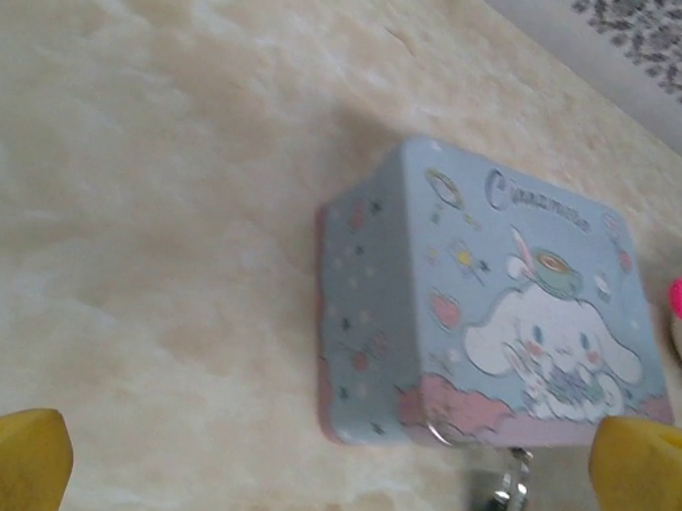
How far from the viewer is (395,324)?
205mm

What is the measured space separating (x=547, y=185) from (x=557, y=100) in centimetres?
24.7

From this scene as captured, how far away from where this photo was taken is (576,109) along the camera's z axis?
497 millimetres

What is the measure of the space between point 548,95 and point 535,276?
0.29 metres

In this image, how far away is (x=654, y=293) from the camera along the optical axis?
1.532 ft

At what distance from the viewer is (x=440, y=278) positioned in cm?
20.9

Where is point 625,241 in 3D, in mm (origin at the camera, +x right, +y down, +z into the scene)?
(165, -8, 305)

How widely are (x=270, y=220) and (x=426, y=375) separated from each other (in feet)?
0.38

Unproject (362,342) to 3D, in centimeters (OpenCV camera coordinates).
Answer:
(0.9, 3.7, 22.4)

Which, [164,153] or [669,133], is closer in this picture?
[164,153]

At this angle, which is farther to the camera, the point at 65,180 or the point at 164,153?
the point at 164,153

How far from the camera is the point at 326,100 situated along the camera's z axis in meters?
0.31

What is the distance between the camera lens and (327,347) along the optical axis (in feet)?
0.82

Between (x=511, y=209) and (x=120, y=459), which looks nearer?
(x=120, y=459)

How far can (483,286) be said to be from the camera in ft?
0.73

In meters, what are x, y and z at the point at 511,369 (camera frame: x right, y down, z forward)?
(0.070, 0.046, 0.216)

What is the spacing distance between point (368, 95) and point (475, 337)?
0.619 feet

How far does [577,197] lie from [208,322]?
210 millimetres

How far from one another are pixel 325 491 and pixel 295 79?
221 mm

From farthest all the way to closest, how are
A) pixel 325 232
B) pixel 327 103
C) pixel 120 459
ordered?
pixel 327 103, pixel 325 232, pixel 120 459

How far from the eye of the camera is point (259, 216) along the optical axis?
260 mm

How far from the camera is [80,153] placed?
21.9 centimetres

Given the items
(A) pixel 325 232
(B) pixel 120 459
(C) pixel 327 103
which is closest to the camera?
(B) pixel 120 459
